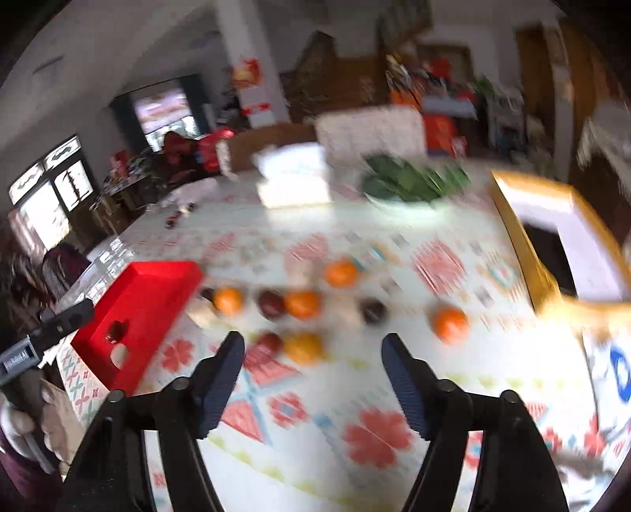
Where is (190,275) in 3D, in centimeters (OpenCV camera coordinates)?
(-18.5, 0.5, 33.8)

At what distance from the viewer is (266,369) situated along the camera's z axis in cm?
22.5

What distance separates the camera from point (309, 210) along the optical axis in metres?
0.450

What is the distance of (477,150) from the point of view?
2.451 m

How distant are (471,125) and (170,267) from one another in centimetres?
389.2

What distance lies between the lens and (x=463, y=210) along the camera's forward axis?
1.137 feet

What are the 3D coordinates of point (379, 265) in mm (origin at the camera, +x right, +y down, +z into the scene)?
(86, -8, 298)

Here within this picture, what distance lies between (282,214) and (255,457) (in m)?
0.410

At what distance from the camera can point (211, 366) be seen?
81mm

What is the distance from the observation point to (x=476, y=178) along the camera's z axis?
0.426 metres

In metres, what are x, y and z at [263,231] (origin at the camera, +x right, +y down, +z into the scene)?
(-0.087, -0.073, 0.427)

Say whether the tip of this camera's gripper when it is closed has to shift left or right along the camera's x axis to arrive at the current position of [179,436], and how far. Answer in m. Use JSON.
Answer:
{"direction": "left", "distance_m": 0.037}

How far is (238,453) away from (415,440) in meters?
0.150

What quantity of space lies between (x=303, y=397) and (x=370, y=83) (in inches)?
158.52

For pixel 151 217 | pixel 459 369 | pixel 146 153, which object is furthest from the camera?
pixel 146 153

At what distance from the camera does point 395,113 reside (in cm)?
71.6

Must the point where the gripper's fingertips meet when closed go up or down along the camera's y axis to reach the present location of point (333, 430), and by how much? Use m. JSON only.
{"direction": "down", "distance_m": 0.093}

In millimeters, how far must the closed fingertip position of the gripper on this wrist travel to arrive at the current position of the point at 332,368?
99

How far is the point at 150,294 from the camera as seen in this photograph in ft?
1.208

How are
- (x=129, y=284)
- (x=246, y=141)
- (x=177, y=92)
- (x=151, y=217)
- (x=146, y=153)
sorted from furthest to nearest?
(x=177, y=92) > (x=146, y=153) > (x=246, y=141) > (x=151, y=217) > (x=129, y=284)

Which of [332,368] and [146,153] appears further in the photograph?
[146,153]

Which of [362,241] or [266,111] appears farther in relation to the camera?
[266,111]

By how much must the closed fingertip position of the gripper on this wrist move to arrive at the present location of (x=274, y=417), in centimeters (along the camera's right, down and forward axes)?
(-3.4, 9.2, 5.6)

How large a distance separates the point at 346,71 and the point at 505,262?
164.42 inches

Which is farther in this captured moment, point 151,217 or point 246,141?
point 246,141

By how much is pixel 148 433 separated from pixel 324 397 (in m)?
0.207

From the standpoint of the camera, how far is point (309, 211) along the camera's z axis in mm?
448
